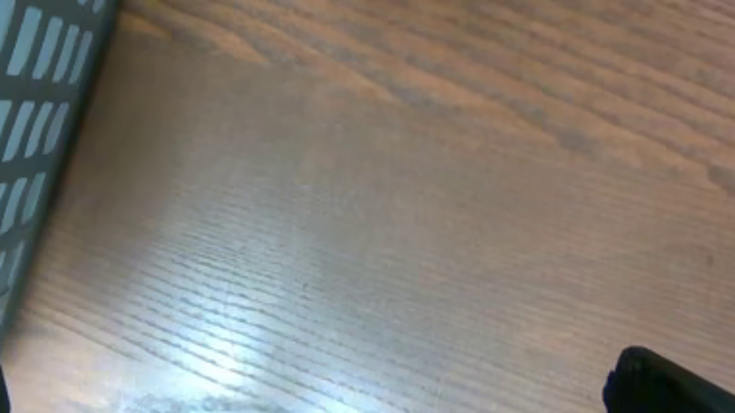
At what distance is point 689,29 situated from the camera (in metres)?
0.346

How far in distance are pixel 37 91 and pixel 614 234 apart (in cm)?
29.9

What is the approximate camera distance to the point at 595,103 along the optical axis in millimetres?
348

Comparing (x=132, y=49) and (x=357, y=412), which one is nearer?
(x=132, y=49)

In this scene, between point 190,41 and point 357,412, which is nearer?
point 190,41

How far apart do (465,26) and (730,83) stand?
0.468 ft

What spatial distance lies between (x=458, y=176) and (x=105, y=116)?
20.1 cm

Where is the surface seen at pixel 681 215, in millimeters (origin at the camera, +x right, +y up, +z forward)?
(167, -4, 356)

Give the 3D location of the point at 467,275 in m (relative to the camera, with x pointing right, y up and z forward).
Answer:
(0.054, -0.037, 0.356)

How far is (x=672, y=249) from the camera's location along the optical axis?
0.358 m

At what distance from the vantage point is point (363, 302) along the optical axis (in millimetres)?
356

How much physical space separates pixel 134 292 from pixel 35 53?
163 mm

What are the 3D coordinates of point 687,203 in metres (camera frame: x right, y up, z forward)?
(0.170, 0.002, 0.355)

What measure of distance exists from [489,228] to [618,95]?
0.325ft

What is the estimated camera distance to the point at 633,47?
34.6 cm

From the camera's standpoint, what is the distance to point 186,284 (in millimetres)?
352

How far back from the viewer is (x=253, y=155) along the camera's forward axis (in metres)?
0.346

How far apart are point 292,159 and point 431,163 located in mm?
76

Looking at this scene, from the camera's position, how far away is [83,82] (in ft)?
1.009

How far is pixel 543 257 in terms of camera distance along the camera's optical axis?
14.02 inches
